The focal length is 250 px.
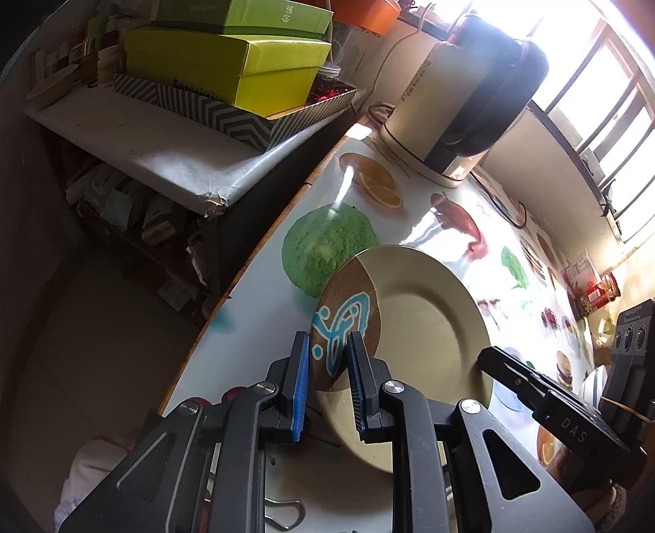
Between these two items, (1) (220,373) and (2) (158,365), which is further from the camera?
(2) (158,365)

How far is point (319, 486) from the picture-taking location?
0.336ft

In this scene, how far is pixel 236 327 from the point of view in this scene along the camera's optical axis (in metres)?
0.132

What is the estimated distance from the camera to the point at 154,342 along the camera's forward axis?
0.617 metres

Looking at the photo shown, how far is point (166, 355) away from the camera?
0.615 m

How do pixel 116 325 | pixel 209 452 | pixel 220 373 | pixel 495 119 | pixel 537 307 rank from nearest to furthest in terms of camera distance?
pixel 209 452 < pixel 220 373 < pixel 495 119 < pixel 537 307 < pixel 116 325

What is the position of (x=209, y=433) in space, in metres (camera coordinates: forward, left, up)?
(0.062, 0.037, -0.050)

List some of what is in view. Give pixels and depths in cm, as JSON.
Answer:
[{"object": "counter", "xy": [254, 328], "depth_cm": 13.5}, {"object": "plate", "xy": [418, 328], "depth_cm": 15.7}]

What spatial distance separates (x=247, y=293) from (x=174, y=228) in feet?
1.087

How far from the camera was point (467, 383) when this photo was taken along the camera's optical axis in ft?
0.485

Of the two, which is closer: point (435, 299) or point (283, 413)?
point (283, 413)

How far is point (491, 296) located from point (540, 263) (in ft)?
0.869

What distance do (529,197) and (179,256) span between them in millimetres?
817

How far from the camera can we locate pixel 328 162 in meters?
0.230

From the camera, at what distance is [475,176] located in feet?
1.301

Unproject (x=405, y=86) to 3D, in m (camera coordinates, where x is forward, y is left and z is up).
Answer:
(0.400, -0.168, 0.397)

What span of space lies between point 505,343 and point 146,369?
833 millimetres

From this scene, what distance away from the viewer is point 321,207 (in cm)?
19.5
